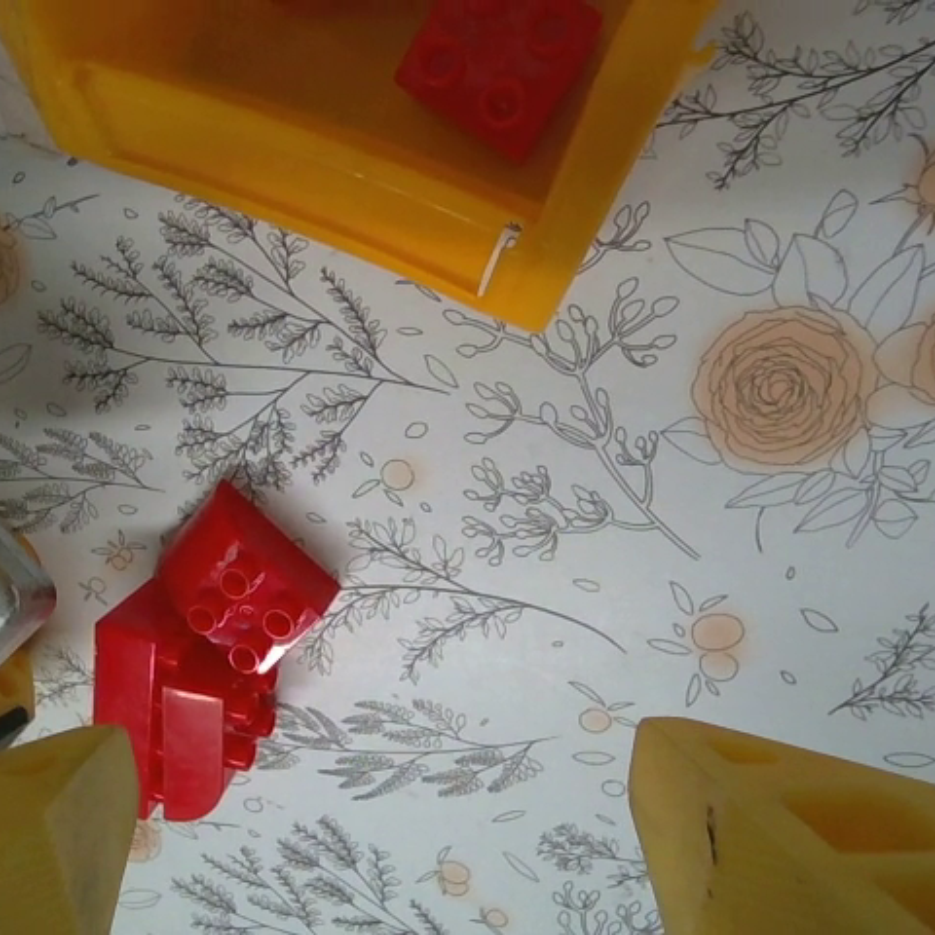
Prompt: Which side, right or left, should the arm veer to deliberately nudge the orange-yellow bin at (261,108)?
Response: left

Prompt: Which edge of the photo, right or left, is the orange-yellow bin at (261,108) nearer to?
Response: left

